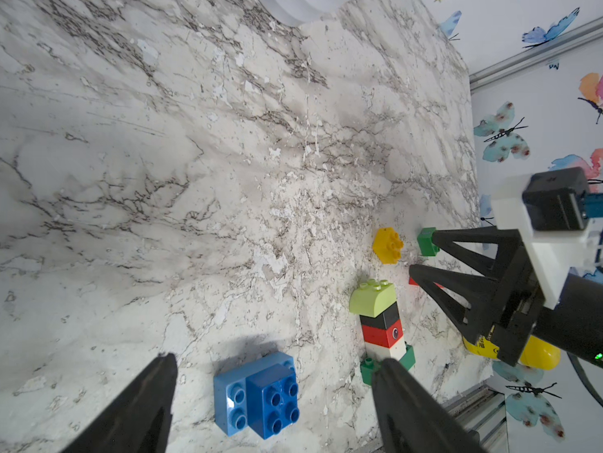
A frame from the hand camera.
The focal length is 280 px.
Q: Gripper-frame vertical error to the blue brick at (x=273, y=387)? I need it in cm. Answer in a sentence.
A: Move 10 centimeters down.
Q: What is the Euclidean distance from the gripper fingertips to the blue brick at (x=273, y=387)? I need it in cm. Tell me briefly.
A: roughly 12 centimeters
